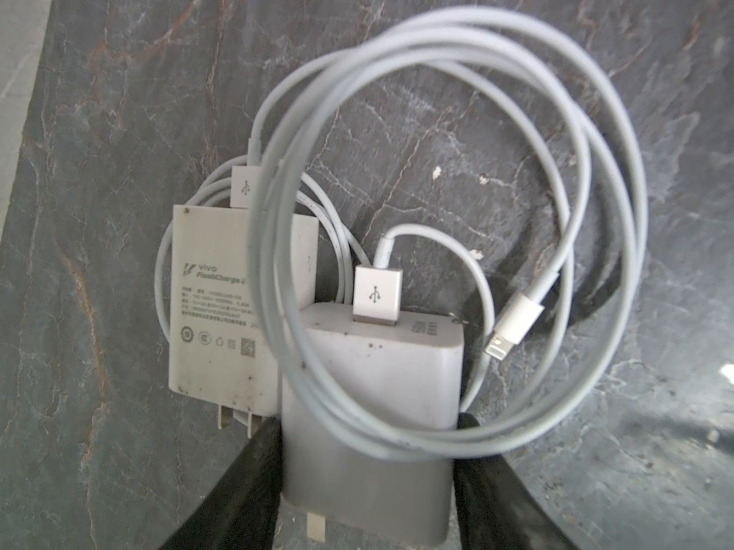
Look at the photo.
**Question:** Assess if point (125, 103) is at a larger distance from the camera than point (659, 217).
**Answer:** yes

**Question:** Assess if point (321, 176) is at a larger distance from the camera than point (41, 220).
**Answer:** no

**Question:** Assess if point (52, 104) is at a larger distance from the camera than point (514, 336).
**Answer:** yes

**Question:** What distance separates point (547, 205) from the camera? Report lengths in centimetres. Digits only.
**Answer:** 8.7

